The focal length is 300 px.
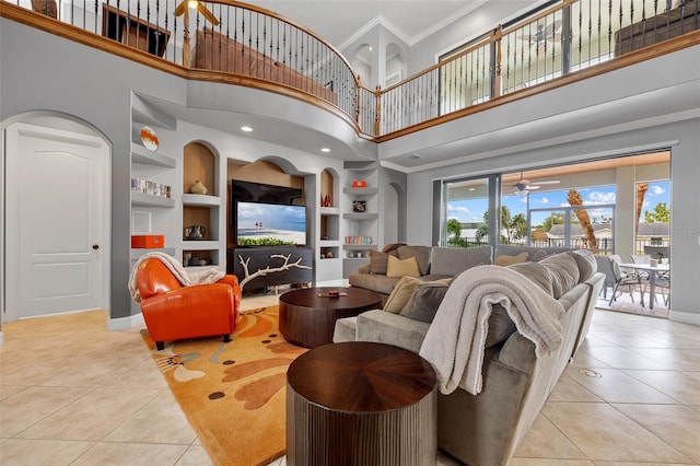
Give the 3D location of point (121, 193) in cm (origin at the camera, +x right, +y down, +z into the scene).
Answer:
(-249, -44, 323)

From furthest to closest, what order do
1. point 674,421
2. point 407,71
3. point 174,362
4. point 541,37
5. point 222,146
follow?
point 407,71, point 541,37, point 222,146, point 174,362, point 674,421

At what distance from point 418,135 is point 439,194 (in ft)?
5.34

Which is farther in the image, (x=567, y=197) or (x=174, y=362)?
(x=567, y=197)

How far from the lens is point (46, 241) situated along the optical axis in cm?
371

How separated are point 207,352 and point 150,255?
1089 mm

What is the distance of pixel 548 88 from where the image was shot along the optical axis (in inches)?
145

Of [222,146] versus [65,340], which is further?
[222,146]

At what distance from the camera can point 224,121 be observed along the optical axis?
431 cm

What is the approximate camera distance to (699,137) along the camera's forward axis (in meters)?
3.63

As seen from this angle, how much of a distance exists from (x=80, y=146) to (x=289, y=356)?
4.04 meters

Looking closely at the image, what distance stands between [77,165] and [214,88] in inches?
83.0

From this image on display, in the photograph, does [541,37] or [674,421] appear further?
[541,37]

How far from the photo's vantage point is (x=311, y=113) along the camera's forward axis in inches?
173

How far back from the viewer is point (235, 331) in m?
3.11

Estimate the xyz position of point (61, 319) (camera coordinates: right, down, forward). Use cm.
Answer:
(-348, 105, 357)

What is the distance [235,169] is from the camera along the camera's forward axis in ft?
17.5

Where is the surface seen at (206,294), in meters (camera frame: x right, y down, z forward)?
(-1.28, 0.55, 2.63)

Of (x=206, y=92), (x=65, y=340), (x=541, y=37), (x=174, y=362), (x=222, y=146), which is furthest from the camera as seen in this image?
(x=541, y=37)

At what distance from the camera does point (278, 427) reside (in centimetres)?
161

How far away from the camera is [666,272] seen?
4363mm

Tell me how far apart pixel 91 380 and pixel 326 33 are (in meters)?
7.17

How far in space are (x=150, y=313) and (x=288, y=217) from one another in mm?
3299
